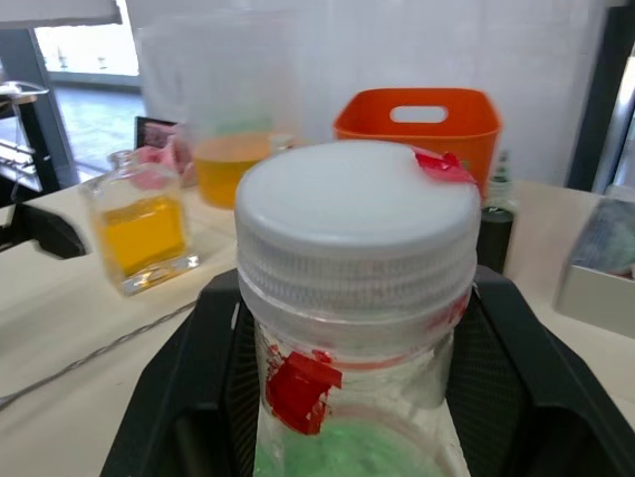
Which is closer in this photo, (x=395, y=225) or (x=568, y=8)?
(x=395, y=225)

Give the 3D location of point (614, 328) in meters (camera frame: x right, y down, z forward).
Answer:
(0.250, 0.076, 0.375)

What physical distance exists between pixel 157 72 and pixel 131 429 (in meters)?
0.628

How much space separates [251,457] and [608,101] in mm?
831

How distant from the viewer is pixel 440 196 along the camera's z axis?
0.064 m

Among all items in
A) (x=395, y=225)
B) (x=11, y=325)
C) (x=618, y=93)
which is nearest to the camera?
(x=395, y=225)

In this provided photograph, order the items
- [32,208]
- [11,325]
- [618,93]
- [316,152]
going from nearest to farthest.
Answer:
[316,152], [32,208], [11,325], [618,93]

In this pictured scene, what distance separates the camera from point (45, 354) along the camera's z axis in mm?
369

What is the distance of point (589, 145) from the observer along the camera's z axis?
0.743 metres

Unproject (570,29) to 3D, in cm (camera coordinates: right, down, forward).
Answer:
(41.1, -33.8, 71.9)

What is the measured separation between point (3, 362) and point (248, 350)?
0.400 metres

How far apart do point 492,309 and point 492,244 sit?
36.2 centimetres

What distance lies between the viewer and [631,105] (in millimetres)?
711

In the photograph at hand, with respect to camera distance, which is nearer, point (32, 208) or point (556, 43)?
point (32, 208)

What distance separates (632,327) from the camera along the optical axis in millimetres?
366

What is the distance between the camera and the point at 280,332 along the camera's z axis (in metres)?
0.063

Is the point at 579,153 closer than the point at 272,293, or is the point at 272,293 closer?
the point at 272,293

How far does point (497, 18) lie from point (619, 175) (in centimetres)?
34.2

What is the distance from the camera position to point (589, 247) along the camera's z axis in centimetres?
43.0

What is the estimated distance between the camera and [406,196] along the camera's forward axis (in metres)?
0.064

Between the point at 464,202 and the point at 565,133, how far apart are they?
0.850 meters

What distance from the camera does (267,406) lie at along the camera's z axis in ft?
0.240

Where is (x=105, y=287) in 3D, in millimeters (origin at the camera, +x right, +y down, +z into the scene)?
(-229, 53, 463)
